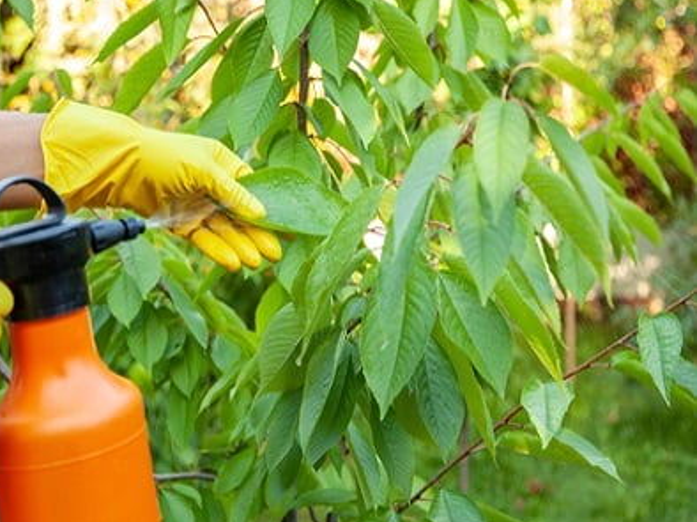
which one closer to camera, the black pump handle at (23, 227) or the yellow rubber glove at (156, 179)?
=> black pump handle
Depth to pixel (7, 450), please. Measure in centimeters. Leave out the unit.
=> 151.2
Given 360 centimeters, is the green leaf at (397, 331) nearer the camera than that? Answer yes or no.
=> Yes
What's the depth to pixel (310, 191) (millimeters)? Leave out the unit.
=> 1728
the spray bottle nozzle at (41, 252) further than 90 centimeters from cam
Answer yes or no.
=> Yes
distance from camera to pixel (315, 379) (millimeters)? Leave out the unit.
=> 1702
